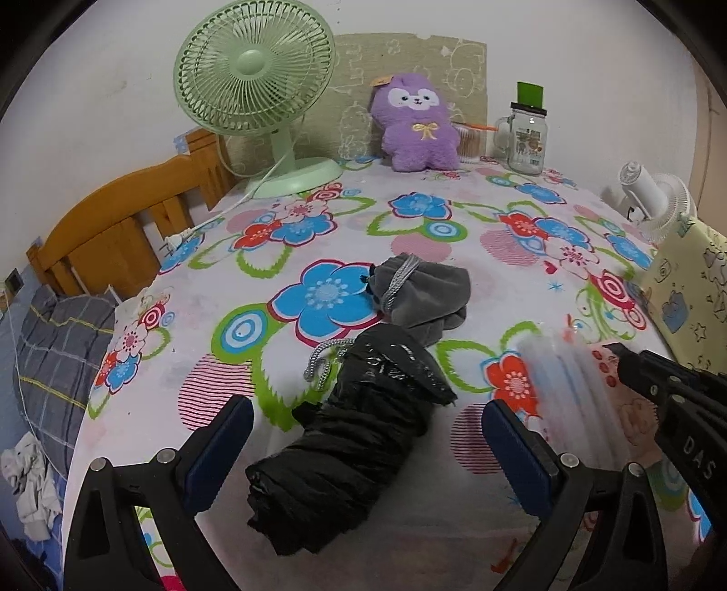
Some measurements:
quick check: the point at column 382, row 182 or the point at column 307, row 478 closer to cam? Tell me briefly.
Going with the point at column 307, row 478.

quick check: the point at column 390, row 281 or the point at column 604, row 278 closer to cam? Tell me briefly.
Going with the point at column 390, row 281.

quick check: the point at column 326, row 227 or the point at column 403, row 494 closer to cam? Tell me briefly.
Going with the point at column 403, row 494.

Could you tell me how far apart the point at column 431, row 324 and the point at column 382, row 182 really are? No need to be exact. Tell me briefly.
Looks like 31 centimeters.

